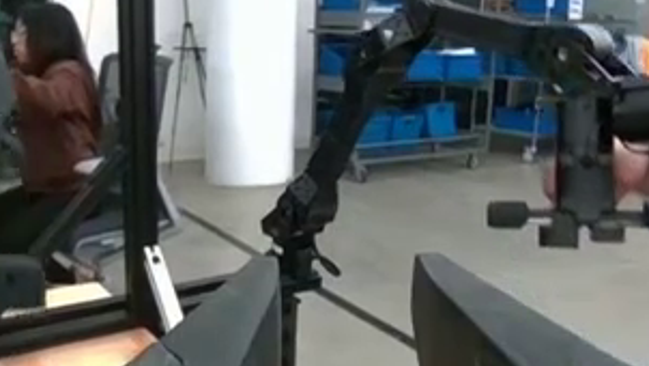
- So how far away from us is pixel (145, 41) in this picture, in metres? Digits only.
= 0.81
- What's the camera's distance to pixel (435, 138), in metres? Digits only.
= 5.91
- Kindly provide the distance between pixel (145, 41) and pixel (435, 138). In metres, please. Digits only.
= 5.22
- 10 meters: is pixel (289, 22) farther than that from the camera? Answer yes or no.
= No.
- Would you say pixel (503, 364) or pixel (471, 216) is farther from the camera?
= pixel (471, 216)
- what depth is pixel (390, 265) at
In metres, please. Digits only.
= 3.82
